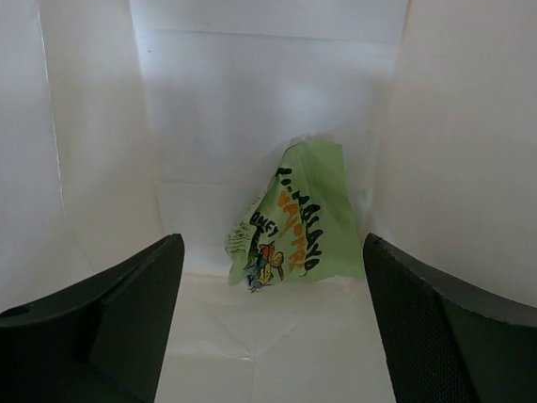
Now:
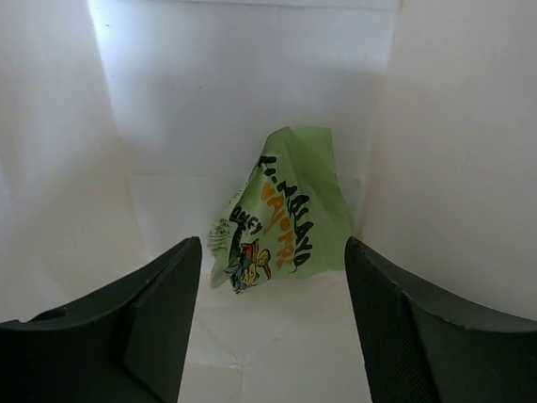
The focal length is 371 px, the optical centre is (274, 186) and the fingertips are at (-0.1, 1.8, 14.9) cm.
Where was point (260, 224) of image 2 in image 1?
[277, 228]
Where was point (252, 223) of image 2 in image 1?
[269, 227]
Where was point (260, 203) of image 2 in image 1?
[276, 209]
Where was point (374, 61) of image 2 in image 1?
[379, 86]
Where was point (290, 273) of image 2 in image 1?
[300, 276]
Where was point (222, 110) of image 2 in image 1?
[244, 126]
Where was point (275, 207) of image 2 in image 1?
[290, 213]
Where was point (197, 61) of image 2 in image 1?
[224, 83]
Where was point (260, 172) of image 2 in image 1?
[278, 182]
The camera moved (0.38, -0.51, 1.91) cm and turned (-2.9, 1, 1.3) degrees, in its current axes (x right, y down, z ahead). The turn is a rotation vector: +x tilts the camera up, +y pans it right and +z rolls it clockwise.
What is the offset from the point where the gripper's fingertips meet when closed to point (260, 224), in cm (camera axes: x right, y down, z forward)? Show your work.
In image 1: (277, 228)
Lens distortion: small
With the camera's turn undone = (277, 228) rotated by (2.9, -1, -1.3) degrees = (271, 209)
Shift in y = 209 - 224 = -15 px
Pixels from centre = 209 - 186 = 23 px
Depth = (focal length * move down - pixels from centre * move ahead) / shift = (371 * (-0.51) - 23 * 1.91) / (-15) = (-189.21 - 43.93) / (-15) = -233.14 / (-15) = 15.5 cm
Right of the camera = (x - centre x) * depth / focal length = (260 - 274) * 15.5 / 371 = -0.6 cm
Down from the camera = (y - centre y) * depth / focal length = (224 - 186) * 15.5 / 371 = 1.6 cm
From the fingertips = (right, down, depth) - fingertips = (-0.6, 1.6, 15.5) - (-0.1, 1.8, 14.9) = (-0.5, -0.2, 0.6) cm
Would closing now pinch that exact spot? maybe
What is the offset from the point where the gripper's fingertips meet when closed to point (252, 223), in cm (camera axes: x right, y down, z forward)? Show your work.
In image 1: (269, 227)
Lens distortion: small
With the camera's turn undone = (269, 227) rotated by (2.9, -1, -1.3) degrees = (263, 208)
Shift in y = 208 - 223 = -15 px
Pixels from centre = 208 - 186 = 22 px
Depth = (focal length * move down - pixels from centre * move ahead) / shift = (371 * (-0.51) - 22 * 1.91) / (-15) = (-189.21 - 42.02) / (-15) = -231.23 / (-15) = 15.4 cm
Right of the camera = (x - centre x) * depth / focal length = (252 - 274) * 15.4 / 371 = -0.9 cm
Down from the camera = (y - centre y) * depth / focal length = (223 - 186) * 15.4 / 371 = 1.5 cm
From the fingertips = (right, down, depth) - fingertips = (-0.9, 1.5, 15.4) - (-0.1, 1.8, 14.9) = (-0.8, -0.3, 0.5) cm
Would closing now pinch that exact spot? yes
